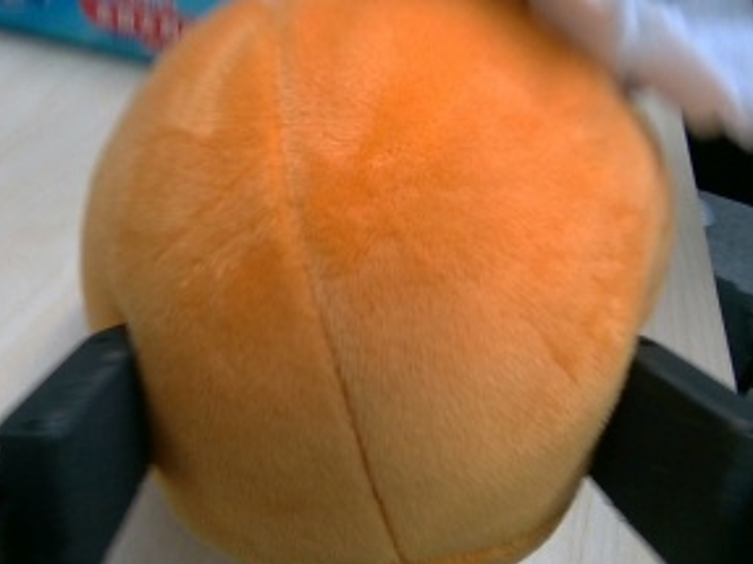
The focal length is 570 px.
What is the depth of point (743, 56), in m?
0.087
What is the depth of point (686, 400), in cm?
7.0
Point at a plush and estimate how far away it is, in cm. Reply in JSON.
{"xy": [379, 216], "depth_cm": 6.6}
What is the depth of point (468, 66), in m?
0.071
